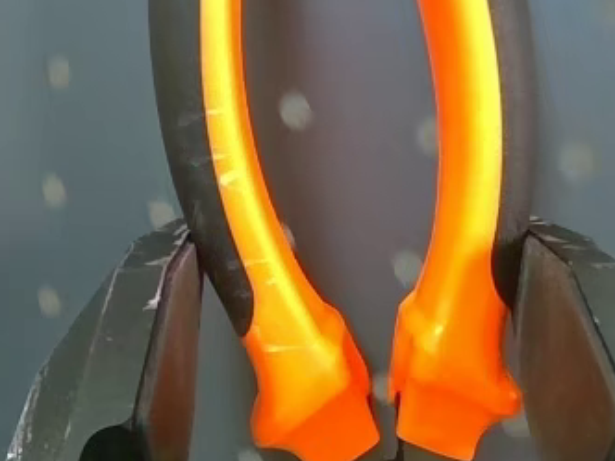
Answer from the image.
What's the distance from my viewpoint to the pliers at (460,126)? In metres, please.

0.115

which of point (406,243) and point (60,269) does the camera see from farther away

point (60,269)

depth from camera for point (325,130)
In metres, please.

0.127

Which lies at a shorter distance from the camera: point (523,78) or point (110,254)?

point (523,78)

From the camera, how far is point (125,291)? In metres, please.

0.109

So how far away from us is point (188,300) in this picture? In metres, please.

0.118

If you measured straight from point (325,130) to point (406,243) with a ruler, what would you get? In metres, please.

0.024

